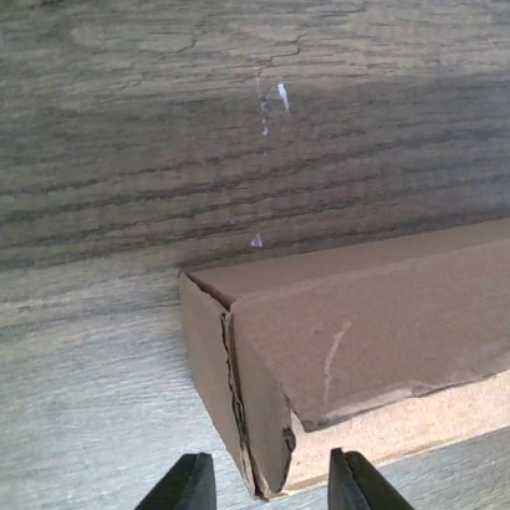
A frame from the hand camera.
right shift needed to reach the box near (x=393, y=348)? Return JSON.
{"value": true}

How far forward must the end effector still travel before its fingertips come level with the box? (Unit: mm) Return JSON.
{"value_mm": 25}

